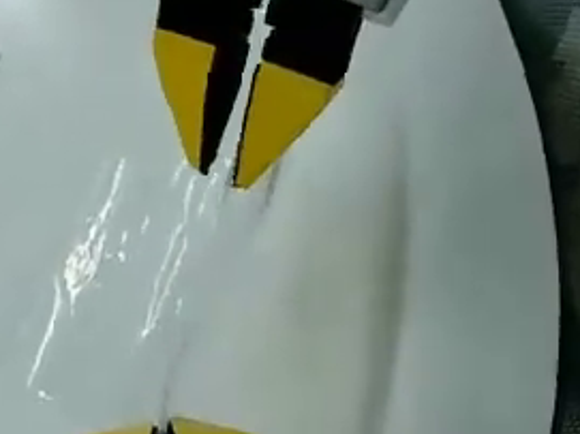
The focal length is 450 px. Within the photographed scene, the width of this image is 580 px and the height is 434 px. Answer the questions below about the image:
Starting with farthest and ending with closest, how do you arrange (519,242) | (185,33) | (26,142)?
1. (26,142)
2. (519,242)
3. (185,33)

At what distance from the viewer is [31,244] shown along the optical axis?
0.292m

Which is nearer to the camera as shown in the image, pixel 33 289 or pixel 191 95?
pixel 191 95

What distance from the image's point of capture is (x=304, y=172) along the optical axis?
10.05 inches

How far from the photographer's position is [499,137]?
0.229m

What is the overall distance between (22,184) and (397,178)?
295 mm

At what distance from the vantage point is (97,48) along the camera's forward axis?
400 millimetres

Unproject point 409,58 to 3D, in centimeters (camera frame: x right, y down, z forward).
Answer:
(8.2, -9.8, 27.3)

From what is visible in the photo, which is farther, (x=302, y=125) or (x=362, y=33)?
(x=362, y=33)

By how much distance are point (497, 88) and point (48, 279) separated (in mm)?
312

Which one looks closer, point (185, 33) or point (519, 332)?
point (185, 33)

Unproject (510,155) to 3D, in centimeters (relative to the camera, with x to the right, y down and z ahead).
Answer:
(12.2, -3.1, 22.3)

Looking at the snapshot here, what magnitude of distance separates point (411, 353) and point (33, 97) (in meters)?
0.417

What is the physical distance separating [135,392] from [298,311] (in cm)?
9.5

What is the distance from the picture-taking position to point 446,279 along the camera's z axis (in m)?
0.204

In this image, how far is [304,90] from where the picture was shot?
0.123 m

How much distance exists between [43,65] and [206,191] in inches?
12.00

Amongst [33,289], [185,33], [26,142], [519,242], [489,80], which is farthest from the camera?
[26,142]

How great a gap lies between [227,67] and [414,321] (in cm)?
13.7

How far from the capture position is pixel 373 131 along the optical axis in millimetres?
255

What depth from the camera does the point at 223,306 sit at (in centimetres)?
22.9

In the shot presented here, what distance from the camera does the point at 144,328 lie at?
9.23 inches

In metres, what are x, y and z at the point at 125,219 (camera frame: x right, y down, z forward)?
(-0.105, 0.001, 0.278)
